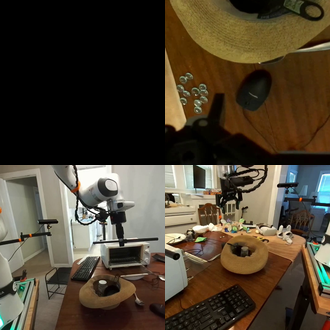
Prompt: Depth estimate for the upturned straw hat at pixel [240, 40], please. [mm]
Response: 341

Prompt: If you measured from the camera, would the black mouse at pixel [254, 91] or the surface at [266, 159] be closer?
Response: surface at [266, 159]

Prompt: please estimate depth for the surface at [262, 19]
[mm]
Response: 337

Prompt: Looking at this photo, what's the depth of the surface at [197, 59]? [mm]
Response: 511

